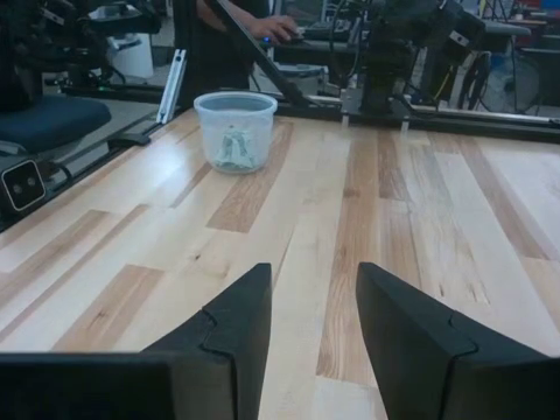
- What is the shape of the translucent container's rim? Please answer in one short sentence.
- The rim of the translucent container is round.
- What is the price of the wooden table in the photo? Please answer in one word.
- Unknown
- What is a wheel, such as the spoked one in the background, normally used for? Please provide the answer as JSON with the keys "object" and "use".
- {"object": "wheel", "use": "allowing something to roll along the ground"}
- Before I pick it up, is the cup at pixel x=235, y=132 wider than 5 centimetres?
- yes
